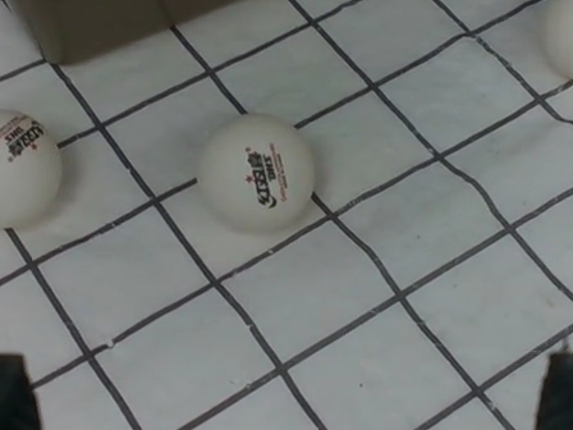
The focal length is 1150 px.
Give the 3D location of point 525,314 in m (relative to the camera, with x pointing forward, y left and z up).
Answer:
(0.386, -0.079, -0.033)

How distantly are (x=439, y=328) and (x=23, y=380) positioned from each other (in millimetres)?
284

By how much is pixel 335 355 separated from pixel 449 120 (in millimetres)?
107

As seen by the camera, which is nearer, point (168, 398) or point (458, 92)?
point (168, 398)

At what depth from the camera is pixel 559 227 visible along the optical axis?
0.405 m

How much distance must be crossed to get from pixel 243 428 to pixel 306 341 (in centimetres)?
3.6

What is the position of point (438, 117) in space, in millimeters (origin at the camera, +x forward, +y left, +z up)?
(431, -57, 37)

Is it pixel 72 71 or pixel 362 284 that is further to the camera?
pixel 72 71

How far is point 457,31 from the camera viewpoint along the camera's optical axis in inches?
17.91

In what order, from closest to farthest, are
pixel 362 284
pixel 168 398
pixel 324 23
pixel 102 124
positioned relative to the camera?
pixel 168 398 → pixel 362 284 → pixel 102 124 → pixel 324 23

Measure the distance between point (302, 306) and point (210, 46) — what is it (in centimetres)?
11.9

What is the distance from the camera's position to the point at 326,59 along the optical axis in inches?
17.48

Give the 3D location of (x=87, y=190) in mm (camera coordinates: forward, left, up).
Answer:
(407, 70, 9)

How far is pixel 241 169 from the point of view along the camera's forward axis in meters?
0.374

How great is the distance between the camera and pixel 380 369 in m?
0.373

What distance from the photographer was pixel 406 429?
1.188 ft

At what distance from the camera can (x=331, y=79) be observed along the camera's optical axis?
0.438 m

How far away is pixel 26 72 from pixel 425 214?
160 millimetres

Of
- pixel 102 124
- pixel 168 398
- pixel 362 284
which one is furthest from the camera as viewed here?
pixel 102 124

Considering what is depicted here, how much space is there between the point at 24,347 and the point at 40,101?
102 mm

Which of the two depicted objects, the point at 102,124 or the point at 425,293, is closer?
the point at 425,293

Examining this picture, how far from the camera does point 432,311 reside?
38.5 cm

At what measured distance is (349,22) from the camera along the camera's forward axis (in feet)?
1.494
